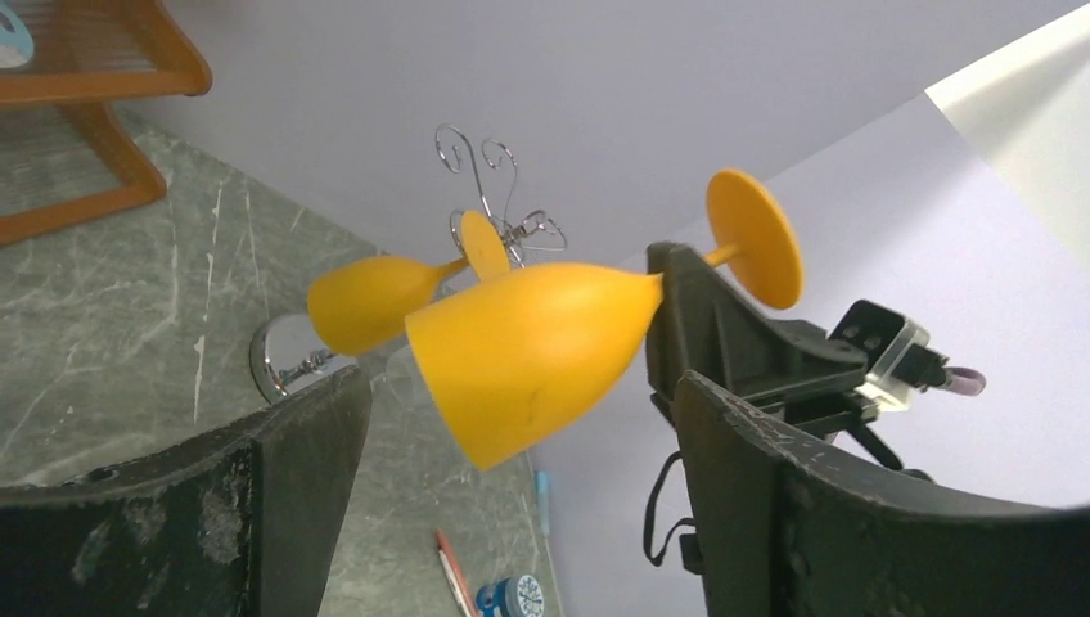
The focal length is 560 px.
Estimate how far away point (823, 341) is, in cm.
29.7
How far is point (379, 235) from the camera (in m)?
0.919
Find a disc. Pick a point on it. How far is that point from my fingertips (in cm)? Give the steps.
Where the fingertips would meet: at (520, 377), depth ≈ 14.9 cm
Disc: at (751, 225), depth ≈ 24.9 cm
Ahead = object depth − fingertip depth = 24.9 − 14.9 = 10.0 cm
Right of the fingertips ≈ 10.0 cm
Down from the fingertips ≈ -5.6 cm
Total distance = √(ahead² + right² + down²) = √(10.0² + 10.0² + (-5.6)²) = 15.2 cm
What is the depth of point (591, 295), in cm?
23.9
